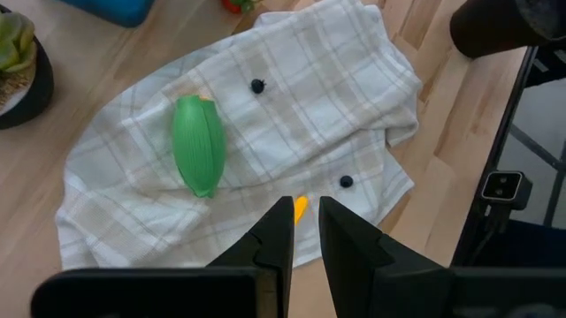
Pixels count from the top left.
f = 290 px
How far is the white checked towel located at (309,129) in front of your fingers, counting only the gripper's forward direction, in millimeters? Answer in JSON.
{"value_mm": 220}
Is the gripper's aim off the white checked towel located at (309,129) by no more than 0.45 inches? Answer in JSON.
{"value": false}
